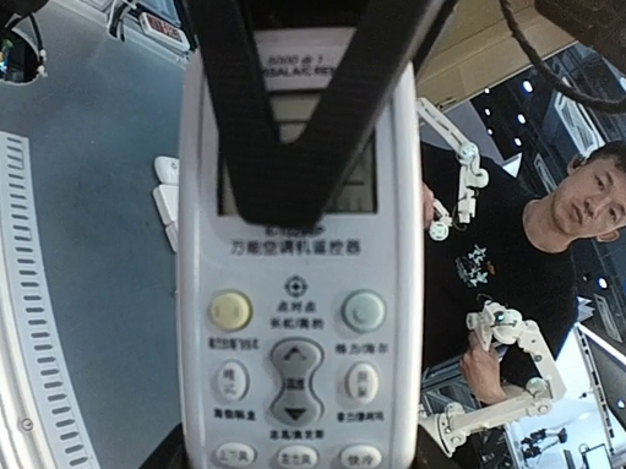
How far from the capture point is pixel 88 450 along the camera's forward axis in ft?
0.905

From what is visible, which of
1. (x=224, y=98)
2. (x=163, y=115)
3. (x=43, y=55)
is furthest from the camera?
(x=163, y=115)

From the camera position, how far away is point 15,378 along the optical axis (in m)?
0.249

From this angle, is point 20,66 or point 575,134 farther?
point 575,134

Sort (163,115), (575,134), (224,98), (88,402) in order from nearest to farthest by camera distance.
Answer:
(224,98)
(88,402)
(163,115)
(575,134)

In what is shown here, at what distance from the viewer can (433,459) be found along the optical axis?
7.4 centimetres

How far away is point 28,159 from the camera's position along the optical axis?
34.6cm

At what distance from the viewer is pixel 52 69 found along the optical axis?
16.56 inches

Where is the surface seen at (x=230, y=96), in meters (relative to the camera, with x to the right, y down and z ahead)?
(-0.015, -0.025, 0.071)

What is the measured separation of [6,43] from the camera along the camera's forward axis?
1.192 feet

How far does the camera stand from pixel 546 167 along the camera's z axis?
398.3 centimetres

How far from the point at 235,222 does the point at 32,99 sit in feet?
1.487

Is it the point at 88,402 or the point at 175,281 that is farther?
the point at 175,281

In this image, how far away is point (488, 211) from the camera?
856 millimetres

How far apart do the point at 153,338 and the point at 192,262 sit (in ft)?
1.223

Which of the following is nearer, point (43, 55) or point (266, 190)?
point (266, 190)

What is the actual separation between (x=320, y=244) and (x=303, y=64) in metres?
0.035

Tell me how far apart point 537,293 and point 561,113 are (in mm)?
3842

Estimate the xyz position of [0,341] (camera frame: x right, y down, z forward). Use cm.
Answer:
(-24.4, 8.5, 25.2)

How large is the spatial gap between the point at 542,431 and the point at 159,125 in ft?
12.482

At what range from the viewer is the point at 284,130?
76 mm

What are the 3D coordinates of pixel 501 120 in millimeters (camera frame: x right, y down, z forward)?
(2186, -1305, 4315)

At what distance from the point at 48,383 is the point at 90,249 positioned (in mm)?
150
